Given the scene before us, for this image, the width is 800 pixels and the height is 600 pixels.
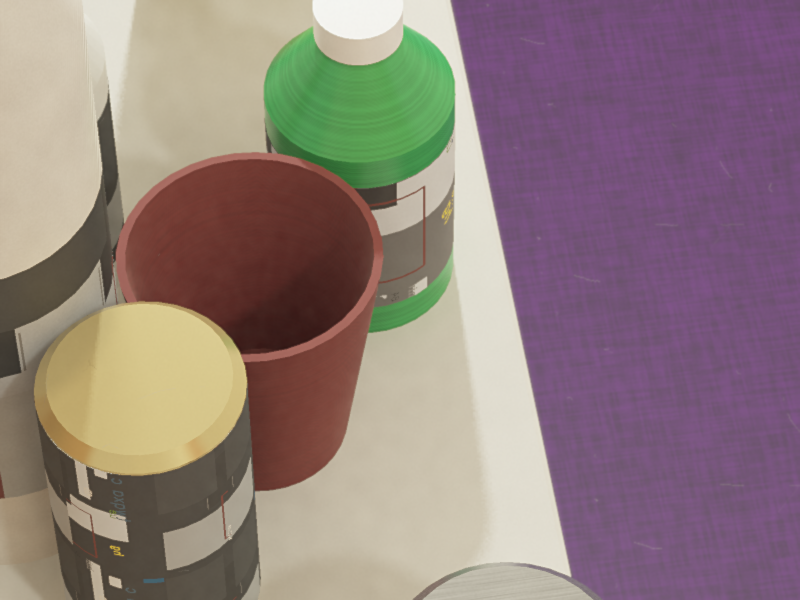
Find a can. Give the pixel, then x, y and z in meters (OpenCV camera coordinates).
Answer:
[149, 457], at (-0.076, 0.048, 0.996)

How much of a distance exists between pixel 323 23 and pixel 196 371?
0.137m

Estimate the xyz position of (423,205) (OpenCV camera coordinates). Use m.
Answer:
(0.008, -0.033, 1.132)

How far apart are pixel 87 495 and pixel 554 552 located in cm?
18.5

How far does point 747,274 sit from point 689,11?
238 millimetres

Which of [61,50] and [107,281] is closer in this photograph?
[61,50]

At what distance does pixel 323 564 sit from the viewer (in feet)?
3.663

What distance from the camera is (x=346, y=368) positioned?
3.575 ft

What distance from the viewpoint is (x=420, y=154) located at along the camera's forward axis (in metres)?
1.109

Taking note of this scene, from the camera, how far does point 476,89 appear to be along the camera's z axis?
2279 mm

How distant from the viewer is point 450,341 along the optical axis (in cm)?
117.4

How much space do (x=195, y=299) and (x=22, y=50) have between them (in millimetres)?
218

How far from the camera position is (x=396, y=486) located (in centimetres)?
113.6

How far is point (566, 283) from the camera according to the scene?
217.4 cm

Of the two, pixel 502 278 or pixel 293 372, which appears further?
pixel 502 278

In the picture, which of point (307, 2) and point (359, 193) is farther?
point (307, 2)

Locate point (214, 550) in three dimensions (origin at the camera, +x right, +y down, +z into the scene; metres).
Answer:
(-0.059, 0.080, 1.044)

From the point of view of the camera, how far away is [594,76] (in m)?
2.285
